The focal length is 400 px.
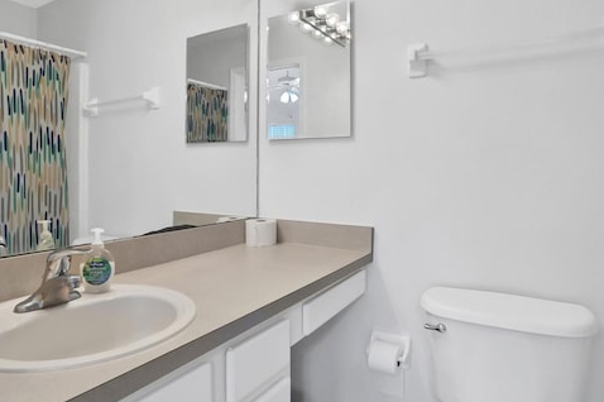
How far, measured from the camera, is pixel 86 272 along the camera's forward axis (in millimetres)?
1033

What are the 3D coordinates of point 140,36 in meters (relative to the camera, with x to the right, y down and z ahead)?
(-0.56, -0.57, 1.31)

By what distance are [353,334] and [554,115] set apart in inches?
43.1

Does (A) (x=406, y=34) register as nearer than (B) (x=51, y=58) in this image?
No

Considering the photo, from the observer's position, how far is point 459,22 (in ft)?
4.55

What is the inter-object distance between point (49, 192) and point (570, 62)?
1630mm

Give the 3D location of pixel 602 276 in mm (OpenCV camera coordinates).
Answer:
(914, 226, 1261)

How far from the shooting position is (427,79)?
1446 mm

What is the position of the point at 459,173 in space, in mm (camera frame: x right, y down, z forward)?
(557, -100, 1423)

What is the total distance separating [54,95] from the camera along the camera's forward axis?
1.11 m

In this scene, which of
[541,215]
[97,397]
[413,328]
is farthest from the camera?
[413,328]

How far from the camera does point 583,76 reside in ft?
4.05

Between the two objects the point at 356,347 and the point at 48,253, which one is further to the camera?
the point at 356,347

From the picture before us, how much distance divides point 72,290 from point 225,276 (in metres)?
0.42

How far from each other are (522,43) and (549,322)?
2.85 feet

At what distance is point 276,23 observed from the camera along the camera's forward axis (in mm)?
1758

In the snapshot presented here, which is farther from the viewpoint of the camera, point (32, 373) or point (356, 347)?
point (356, 347)

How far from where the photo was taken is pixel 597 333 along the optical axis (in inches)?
48.3

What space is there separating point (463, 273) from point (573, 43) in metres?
0.82

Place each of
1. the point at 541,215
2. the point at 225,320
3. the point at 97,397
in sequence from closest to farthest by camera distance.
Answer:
the point at 97,397 → the point at 225,320 → the point at 541,215

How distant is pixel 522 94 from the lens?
1312 mm

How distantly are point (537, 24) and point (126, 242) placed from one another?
1.52 meters

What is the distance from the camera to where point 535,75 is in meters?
1.29
